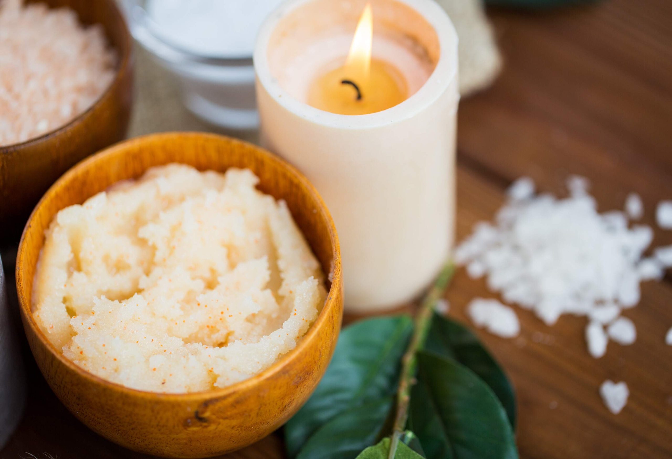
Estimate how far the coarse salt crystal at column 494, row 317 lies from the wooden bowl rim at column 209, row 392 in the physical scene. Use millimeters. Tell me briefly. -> roughly 129mm
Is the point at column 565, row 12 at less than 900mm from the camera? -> Yes
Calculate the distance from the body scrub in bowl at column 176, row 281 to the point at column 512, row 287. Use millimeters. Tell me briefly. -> I'd say 133mm.
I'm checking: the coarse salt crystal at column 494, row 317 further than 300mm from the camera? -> Yes
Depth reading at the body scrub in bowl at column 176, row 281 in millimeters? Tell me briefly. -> Close to 304mm.
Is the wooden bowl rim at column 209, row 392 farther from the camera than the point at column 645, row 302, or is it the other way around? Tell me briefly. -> The point at column 645, row 302, I'd say.
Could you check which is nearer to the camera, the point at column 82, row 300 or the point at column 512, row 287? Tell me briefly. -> The point at column 82, row 300, I think.
